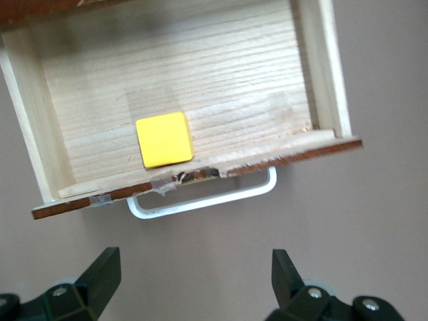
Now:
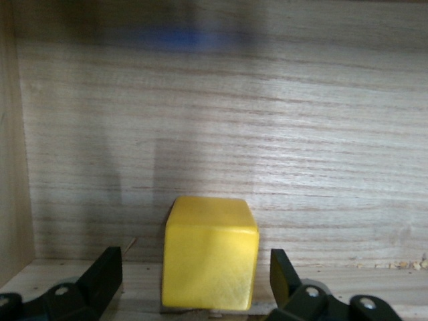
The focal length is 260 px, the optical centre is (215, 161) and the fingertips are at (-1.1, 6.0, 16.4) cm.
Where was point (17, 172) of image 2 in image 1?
[56, 131]
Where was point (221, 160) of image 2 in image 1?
[165, 95]
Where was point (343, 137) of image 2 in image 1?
[230, 63]
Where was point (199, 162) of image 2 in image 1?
[153, 100]
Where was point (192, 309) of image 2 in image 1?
[161, 166]
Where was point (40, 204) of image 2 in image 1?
[71, 149]
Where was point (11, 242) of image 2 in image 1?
[61, 167]
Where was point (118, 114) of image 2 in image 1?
[102, 85]
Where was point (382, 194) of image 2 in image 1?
[266, 90]
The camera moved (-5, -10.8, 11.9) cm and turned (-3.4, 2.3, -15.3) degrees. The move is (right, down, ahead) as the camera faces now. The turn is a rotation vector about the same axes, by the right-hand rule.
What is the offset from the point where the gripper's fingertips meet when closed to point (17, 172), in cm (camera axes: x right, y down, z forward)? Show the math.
In image 1: (56, 131)
Lens distortion: small
With the camera's turn undone = (56, 131) rotated by (3.4, -2.3, 15.3) degrees = (55, 70)
Parallax in y = 70 - 172 = -102 px
Pixels from centre = 70 - 161 = -91 px
Depth = (focal length * move down - pixels from centre * move ahead) / parallax = (260 * (-10.8) - (-91) * 11.9) / (-102) = (-2808 - (-1082.9)) / (-102) = -1725.1 / (-102) = 16.9 cm
Right of the camera ≈ -13.0 cm
Down from the camera ≈ 0.8 cm
From the fingertips = (right, down, depth) - fingertips = (-13.0, 0.8, 16.9) - (-1.1, 6.0, 16.4) = (-11.9, -5.2, 0.5) cm
Would closing now pinch that exact spot? no
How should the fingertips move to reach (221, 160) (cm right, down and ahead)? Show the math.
In image 1: (165, 95)
Lens distortion: small
With the camera's turn undone = (165, 95) rotated by (3.4, -2.3, 15.3) degrees = (175, 65)
Parallax in y = 65 - 160 = -95 px
Pixels from centre = 65 - 161 = -96 px
Depth = (focal length * move down - pixels from centre * move ahead) / parallax = (260 * (-10.8) - (-96) * 11.9) / (-95) = (-2808 - (-1142.4)) / (-95) = -1665.6 / (-95) = 17.5 cm
Right of the camera = (x - centre x) * depth / focal length = (221 - 215) * 17.5 / 260 = 0.4 cm
Down from the camera = (y - centre y) * depth / focal length = (160 - 161) * 17.5 / 260 = -0.1 cm
From the fingertips = (right, down, depth) - fingertips = (0.4, -0.1, 17.5) - (-1.1, 6.0, 16.4) = (1.5, -6.1, 1.1) cm
Would closing now pinch that exact spot? no
